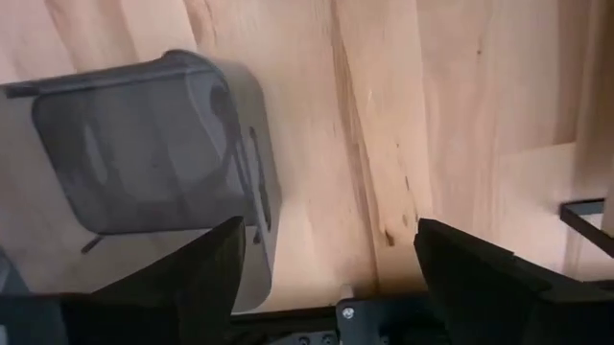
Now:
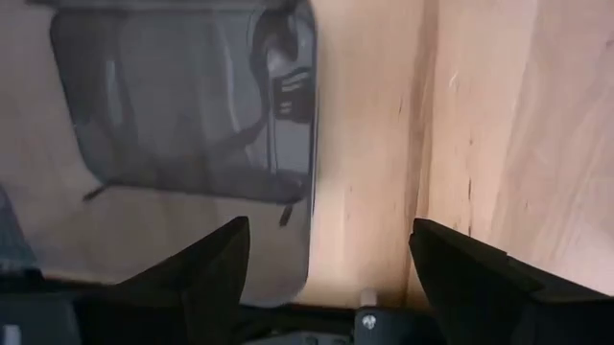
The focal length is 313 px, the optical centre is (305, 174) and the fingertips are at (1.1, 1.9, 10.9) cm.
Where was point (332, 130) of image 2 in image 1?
[282, 157]
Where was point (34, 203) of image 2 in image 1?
[36, 263]
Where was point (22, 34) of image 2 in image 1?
[9, 121]
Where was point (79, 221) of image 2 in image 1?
[80, 271]
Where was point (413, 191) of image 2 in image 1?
[362, 194]
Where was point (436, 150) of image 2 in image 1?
[372, 157]
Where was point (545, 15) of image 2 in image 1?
[426, 39]
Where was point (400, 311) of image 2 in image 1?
[377, 301]
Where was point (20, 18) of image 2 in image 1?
[5, 109]
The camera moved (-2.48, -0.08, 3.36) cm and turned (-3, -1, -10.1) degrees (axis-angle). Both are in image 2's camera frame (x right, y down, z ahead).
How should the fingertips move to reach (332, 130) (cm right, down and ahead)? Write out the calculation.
In image 1: (282, 157)
Lens distortion: small
Without the rotation = (282, 157) rotated by (3, 1, 10.1) degrees = (292, 137)
Disparity in x = 292 − 332 = -40 px
Pixels from centre = 292 − 305 = -13 px
Depth = (focal length × move right − pixels from centre × move ahead) ÷ disparity = (313 × (-2.48) − (-13) × 3.36) ÷ (-40) = (-776.24 − (-43.68)) ÷ (-40) = -732.56 ÷ (-40) = 18.3 cm
Right of the camera = (x − centre x) × depth ÷ focal length = (332 − 305) × 18.3 ÷ 313 = 1.6 cm
Down from the camera = (y − centre y) × depth ÷ focal length = (130 − 174) × 18.3 ÷ 313 = -2.6 cm
From the fingertips = (right, down, depth) − fingertips = (1.6, -2.6, 18.3) − (1.1, 1.9, 10.9) = (0.5, -4.5, 7.4) cm
Would closing now pinch that exact spot? no
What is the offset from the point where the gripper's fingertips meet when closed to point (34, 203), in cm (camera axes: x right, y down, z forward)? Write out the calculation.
In image 1: (36, 263)
Lens distortion: small
Without the rotation = (36, 263) rotated by (3, 1, 10.1) degrees = (38, 198)
Disparity in y = 198 − 203 = -5 px, too small to triangulate
Estimated depth ≈ 23.0 cm
Right of the camera ≈ -20.3 cm
Down from the camera ≈ 2.2 cm
From the fingertips = (right, down, depth) − fingertips = (-20.3, 2.2, 23.0) − (1.1, 1.9, 10.9) = (-21.4, 0.3, 12.1) cm
Would closing now pinch that exact spot? no
